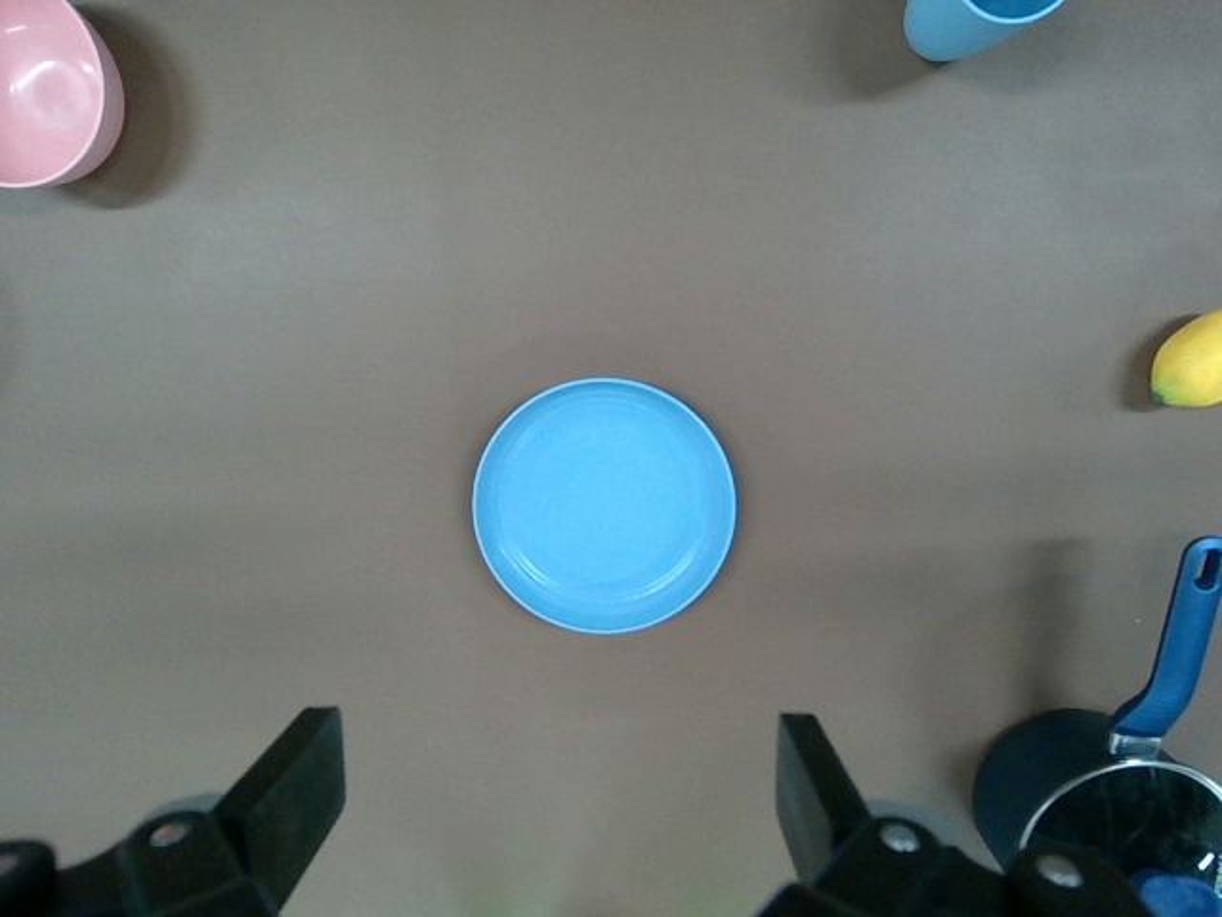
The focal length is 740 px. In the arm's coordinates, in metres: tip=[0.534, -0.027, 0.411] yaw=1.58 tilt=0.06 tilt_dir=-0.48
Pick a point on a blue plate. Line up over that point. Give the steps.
Blue plate: pixel (604, 482)
Spot straight below the gripper: (610, 451)
Gap right in the picture ≈ -0.005 m
Gap up in the picture ≈ -0.024 m
Picture right, in the arm's axes = (cos(yaw), sin(yaw)) = (cos(1.58), sin(1.58)) = (-0.009, 1.000)
Picture up, in the arm's axes = (-sin(yaw), cos(yaw)) = (-1.000, -0.009)
Move = gap right · picture right + gap up · picture up = -0.005 · (-0.009, 1.000) + (-0.024) · (-1.000, -0.009) = (0.024, -0.005) m
Target = tip + move = (0.534, -0.027) + (0.024, -0.005) = (0.558, -0.032) m
Distance to move = √(0.024² + (-0.005)²) = 0.025 m
Lined up before moving (within 0.02 m)? 0.025 ≥ 0.02, so no
